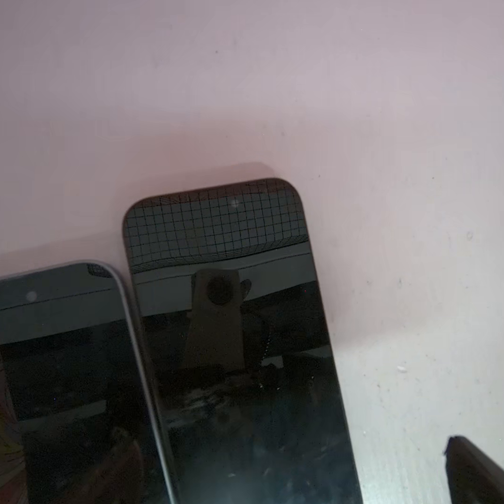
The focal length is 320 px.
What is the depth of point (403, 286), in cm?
15.7
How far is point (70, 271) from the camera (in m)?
0.11
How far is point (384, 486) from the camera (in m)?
0.15
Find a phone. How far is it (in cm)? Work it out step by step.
Position in the image: (239, 362)
Edge pixels: (153, 394), (332, 357)
Size in pixels = √((332 − 153)² + (394 − 357)²) = 183 px
True size ≈ 7.3 cm
Depth = focal length × true size ÷ size in pixels = 320 × 7.3 ÷ 183 = 12.8 cm
